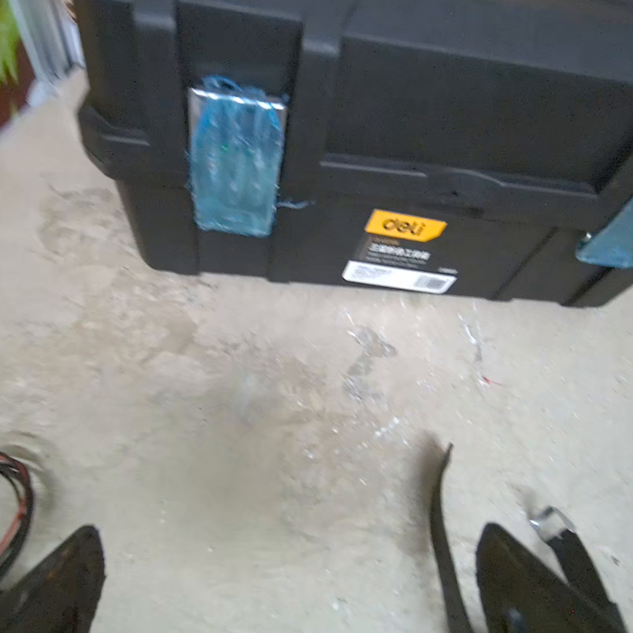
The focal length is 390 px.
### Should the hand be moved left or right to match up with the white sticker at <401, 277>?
right

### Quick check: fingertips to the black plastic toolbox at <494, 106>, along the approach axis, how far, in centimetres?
about 16 centimetres

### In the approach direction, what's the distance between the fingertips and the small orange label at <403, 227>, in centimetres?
about 19 centimetres

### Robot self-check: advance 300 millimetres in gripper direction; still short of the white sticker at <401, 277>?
nope

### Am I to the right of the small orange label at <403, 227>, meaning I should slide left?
nope

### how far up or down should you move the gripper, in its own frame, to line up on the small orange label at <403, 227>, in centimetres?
3 centimetres up

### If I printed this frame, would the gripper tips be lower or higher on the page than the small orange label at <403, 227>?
lower

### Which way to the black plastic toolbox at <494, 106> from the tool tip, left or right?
right

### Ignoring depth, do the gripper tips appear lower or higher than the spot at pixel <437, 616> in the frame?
higher

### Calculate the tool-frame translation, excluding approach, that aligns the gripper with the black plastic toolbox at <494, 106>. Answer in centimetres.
10 centimetres to the right, 9 centimetres up

